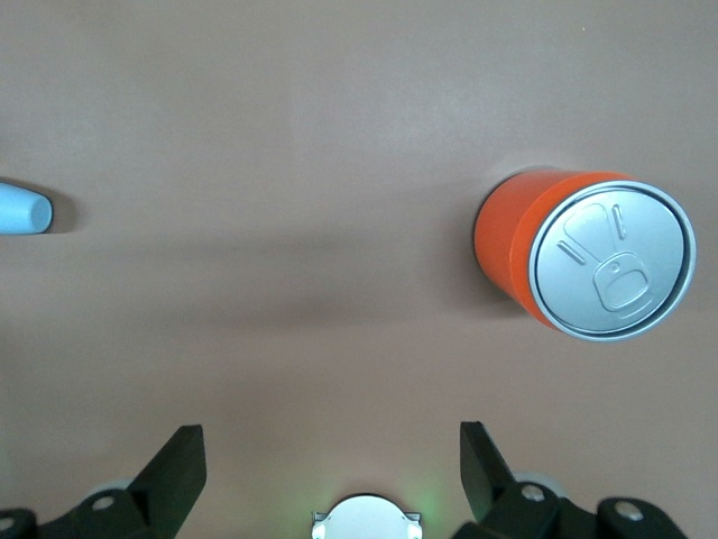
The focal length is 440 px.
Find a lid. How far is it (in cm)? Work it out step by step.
Position in the image: (611, 263)
Opposite edges: (530, 260), (695, 260)
Size in the image = 695 − 530 = 165 px
Actual size ≈ 16.5 cm
Distance = focal length × actual size / size in the image = 440 × 16.5 / 165 = 44.0 cm
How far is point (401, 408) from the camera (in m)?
0.699
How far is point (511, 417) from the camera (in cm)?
69.6
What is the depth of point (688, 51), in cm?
56.9
